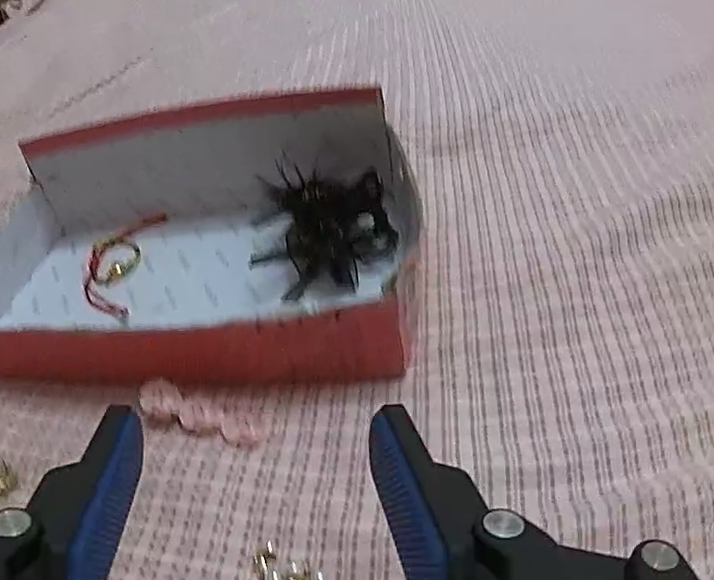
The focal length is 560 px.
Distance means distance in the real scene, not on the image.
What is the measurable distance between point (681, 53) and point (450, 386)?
1.539 feet

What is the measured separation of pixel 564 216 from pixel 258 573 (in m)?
0.26

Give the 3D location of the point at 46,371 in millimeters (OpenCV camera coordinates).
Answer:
(-169, 46, 270)

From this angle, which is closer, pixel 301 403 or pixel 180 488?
pixel 180 488

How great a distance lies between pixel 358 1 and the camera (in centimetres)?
74.8

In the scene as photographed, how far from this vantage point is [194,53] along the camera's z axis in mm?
690

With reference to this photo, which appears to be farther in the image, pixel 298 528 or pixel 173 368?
pixel 173 368

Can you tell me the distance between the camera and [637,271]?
27.6cm

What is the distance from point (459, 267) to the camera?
0.31 m

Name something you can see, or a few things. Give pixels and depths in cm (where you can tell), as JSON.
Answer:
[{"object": "red box", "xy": [179, 350], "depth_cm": 25.0}, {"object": "pink hair tie", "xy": [201, 413]}, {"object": "red string bracelet", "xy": [116, 270]}]

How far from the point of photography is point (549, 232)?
0.32 meters

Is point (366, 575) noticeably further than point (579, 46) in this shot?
No

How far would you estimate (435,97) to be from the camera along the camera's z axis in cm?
46.4

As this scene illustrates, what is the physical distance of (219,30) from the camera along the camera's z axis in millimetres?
751

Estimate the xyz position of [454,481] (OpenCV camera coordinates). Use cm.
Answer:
(1.8, 3.3, 9.3)

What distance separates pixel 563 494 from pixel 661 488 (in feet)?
0.14

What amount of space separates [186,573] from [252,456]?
0.199 feet

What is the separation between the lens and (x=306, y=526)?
0.20 meters
